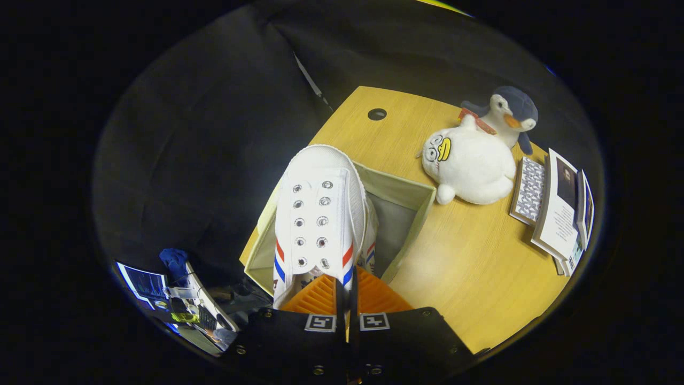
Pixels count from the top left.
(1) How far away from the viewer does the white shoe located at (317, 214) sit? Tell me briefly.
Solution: Its depth is about 5.0 inches.
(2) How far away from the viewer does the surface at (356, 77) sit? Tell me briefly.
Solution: Its depth is about 20.7 inches.
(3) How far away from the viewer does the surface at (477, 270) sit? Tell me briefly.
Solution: Its depth is about 10.3 inches.
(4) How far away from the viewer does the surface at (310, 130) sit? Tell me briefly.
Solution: Its depth is about 35.3 inches.
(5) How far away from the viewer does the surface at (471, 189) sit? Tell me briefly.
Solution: Its depth is about 9.8 inches.
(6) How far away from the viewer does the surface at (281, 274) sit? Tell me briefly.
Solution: Its depth is about 4.7 inches.
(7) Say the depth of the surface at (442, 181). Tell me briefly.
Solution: Looks like 11.4 inches.
